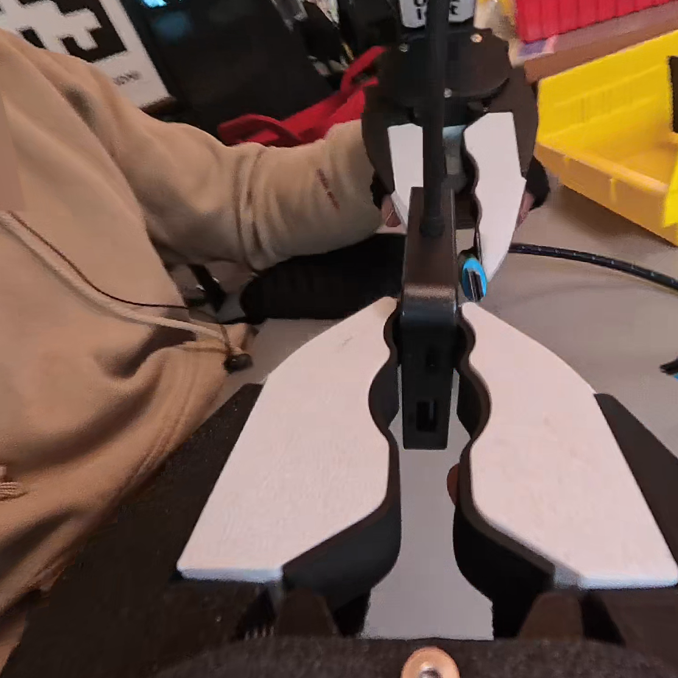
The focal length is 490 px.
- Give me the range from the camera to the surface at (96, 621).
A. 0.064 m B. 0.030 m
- A
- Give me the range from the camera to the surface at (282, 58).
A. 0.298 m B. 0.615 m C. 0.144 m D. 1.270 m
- D
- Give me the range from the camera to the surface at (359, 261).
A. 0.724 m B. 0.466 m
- B
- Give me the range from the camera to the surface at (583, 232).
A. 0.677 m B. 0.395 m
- B
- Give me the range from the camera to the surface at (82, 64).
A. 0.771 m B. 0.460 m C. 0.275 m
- B
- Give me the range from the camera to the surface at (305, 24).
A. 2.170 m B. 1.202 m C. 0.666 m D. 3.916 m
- D
